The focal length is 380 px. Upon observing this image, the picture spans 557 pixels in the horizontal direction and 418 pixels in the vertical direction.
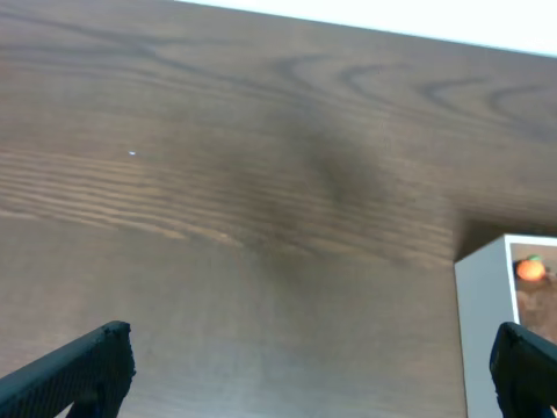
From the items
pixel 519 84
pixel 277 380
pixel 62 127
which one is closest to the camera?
pixel 277 380

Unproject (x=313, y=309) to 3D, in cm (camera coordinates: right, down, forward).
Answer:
(3.7, 10.2, 38.2)

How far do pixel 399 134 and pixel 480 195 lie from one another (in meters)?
0.123

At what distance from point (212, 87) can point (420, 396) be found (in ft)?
1.377

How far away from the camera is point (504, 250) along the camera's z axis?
30.4 cm

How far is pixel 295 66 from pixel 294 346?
0.347 meters

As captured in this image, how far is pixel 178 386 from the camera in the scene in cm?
35.4

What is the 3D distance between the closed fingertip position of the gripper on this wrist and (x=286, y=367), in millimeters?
291

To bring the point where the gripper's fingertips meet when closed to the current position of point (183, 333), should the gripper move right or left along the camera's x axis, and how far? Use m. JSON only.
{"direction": "left", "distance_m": 0.097}

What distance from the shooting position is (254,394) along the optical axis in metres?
0.353

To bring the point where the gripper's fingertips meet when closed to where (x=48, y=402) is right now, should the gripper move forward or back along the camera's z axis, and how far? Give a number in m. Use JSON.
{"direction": "back", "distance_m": 0.024}

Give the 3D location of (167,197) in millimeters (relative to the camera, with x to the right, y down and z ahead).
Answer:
(-121, -12, 425)

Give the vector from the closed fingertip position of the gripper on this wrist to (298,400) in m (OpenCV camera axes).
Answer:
(0.013, 0.145, 0.256)

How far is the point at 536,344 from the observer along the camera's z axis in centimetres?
7.8

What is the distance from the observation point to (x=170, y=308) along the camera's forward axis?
381 millimetres

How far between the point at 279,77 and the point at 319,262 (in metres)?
0.249

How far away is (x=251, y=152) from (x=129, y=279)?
19.0 cm

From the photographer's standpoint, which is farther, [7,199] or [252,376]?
[7,199]

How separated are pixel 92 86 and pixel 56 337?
29.4cm

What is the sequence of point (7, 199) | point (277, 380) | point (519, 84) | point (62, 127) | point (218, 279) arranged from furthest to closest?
point (519, 84)
point (62, 127)
point (7, 199)
point (218, 279)
point (277, 380)

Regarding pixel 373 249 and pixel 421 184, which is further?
pixel 421 184

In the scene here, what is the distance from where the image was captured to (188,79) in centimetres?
48.5

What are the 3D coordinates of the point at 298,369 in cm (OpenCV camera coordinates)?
(2.0, 15.4, 36.0)

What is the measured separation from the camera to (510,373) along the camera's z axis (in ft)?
0.287

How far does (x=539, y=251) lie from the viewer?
0.327 m

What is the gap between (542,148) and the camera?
0.459m

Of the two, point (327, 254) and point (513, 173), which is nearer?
point (327, 254)
